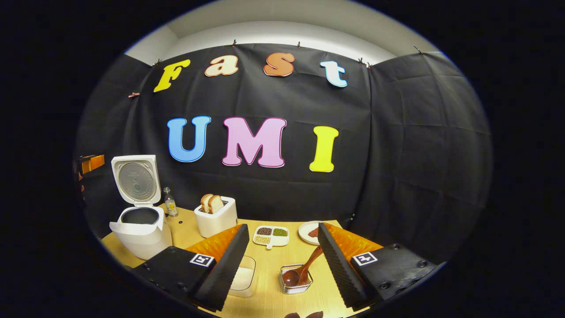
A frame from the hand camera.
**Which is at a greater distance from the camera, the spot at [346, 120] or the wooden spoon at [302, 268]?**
spot at [346, 120]

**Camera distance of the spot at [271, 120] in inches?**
29.9

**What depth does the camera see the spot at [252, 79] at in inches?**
28.2

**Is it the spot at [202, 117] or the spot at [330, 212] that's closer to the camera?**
spot at [202, 117]

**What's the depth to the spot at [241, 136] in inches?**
29.6

